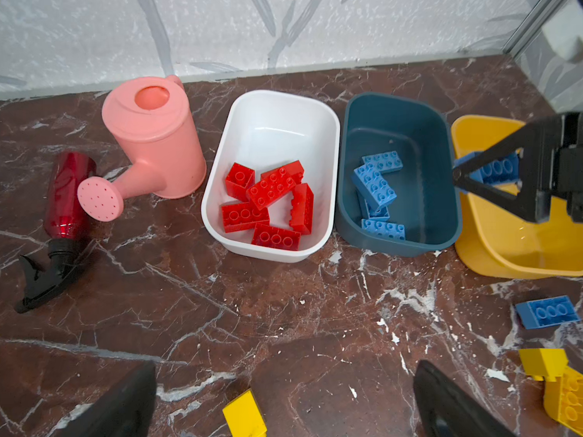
After swapping the blue brick at x=549, y=312 with the marble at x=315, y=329, is the marble on the right or left side of the blue brick at x=549, y=312, as seen by the camera?
Answer:
right
If the image is given a quarter turn clockwise, would the blue brick at x=549, y=312 end up above or below the marble?
Answer:
below
